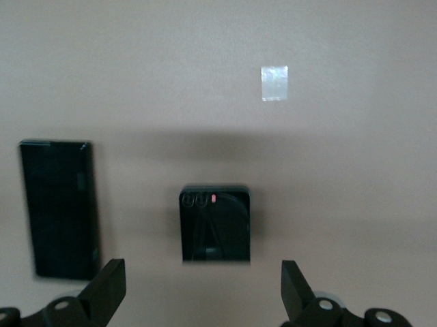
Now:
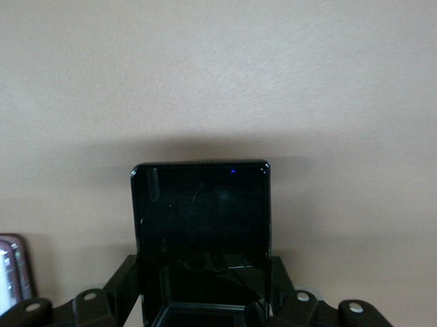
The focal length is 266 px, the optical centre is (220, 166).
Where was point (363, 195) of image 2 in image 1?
[168, 168]
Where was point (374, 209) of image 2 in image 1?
[174, 177]
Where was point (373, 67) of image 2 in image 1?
[172, 95]
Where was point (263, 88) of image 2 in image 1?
[111, 99]
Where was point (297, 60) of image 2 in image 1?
[130, 85]
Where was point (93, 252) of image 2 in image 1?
[11, 183]
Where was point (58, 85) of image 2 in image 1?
out of view
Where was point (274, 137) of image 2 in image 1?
[117, 128]
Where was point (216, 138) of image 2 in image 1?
[84, 124]
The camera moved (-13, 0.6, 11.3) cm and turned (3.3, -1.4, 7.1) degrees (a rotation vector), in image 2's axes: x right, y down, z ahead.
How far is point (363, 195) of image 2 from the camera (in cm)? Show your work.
Match in image 1: (168, 168)
Lens distortion: small
Without the rotation = (168, 168) rotated by (-3.3, 1.4, -7.1) degrees = (176, 189)
Parallax in x = 176 − 363 = -187 px
Pixels from centre = 176 − 220 = -44 px
Depth = (focal length × move right − pixels from centre × move ahead) / parallax = (266 × (-13) − (-44) × 11.3) / (-187) = (-3458 − (-497.2)) / (-187) = -2960.8 / (-187) = 15.8 cm
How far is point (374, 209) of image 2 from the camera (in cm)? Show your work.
Match in image 1: (174, 177)
Lens distortion: small
Without the rotation = (174, 177) rotated by (-3.3, 1.4, -7.1) degrees = (183, 198)
Parallax in x = 183 − 374 = -191 px
Pixels from centre = 183 − 220 = -37 px
Depth = (focal length × move right − pixels from centre × move ahead) / parallax = (266 × (-13) − (-37) × 11.3) / (-191) = (-3458 − (-418.1)) / (-191) = -3039.9 / (-191) = 15.9 cm
